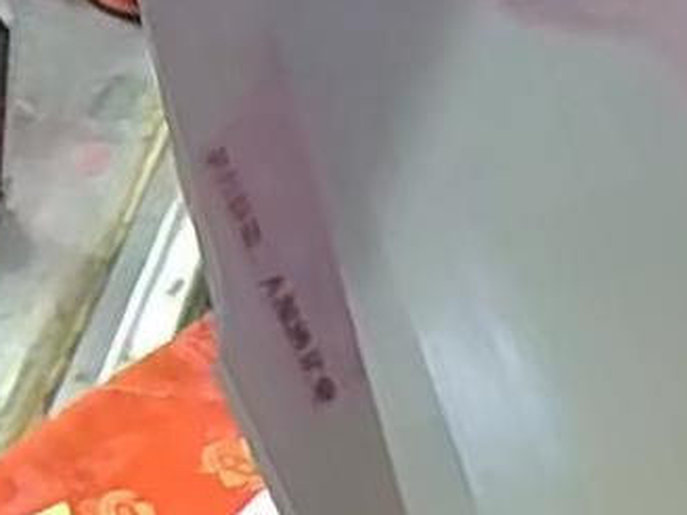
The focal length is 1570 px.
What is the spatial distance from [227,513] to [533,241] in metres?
0.274

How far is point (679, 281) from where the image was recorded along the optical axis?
228 millimetres

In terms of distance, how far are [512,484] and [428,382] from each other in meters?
0.021

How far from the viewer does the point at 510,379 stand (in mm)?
241

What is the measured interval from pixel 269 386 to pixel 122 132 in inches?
14.57

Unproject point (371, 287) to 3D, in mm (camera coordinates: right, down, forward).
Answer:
(4, 5, 256)

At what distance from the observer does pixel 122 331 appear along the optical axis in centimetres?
53.8

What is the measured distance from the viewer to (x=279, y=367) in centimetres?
26.8

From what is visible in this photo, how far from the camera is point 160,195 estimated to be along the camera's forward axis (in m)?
0.601

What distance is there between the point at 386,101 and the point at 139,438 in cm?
27.2

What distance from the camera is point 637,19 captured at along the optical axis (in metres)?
0.231

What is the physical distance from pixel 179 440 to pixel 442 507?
0.270m

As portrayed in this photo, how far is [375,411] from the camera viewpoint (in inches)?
10.10

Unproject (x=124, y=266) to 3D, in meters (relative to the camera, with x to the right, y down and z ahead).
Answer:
(-0.080, 0.004, 0.569)

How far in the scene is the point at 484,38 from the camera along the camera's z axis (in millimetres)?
245

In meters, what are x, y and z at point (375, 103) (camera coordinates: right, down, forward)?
(0.005, -0.025, 0.257)

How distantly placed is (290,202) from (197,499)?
24.7cm

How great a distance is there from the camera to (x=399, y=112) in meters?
0.253
